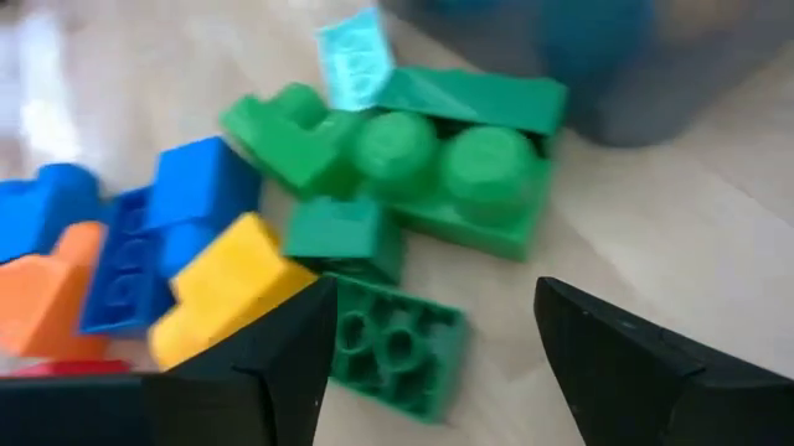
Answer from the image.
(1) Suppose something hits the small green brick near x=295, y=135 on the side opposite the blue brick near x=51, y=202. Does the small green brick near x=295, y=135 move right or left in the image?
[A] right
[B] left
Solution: B
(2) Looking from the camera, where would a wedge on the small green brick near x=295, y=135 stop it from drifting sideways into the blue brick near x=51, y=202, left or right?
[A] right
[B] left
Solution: B
